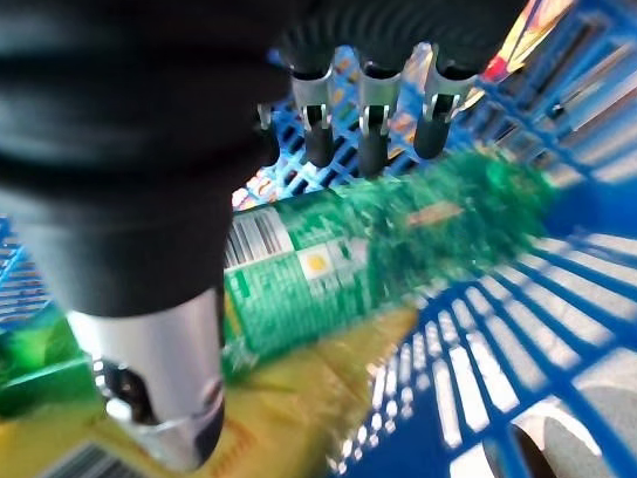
[request] how far away is the spot at [26, 420] from the spot at [83, 394]
(in inches) Just the number.
[reply] 0.6
[request] Please estimate how far the spot at [112, 411] lies from the spot at [391, 13]. (in inches) Just the number.
[reply] 3.5
[request] Next, the distance between the spot at [187, 380] and the spot at [141, 404]. (in inches) Just the number.
[reply] 0.4
[request] Find the depth of the spot at [112, 411]. (in inches) Just the number.
[reply] 2.7
[request] Please tell me whether the spot at [83, 394] or the spot at [391, 13] is farther from the camera.
[reply] spot at [83, 394]
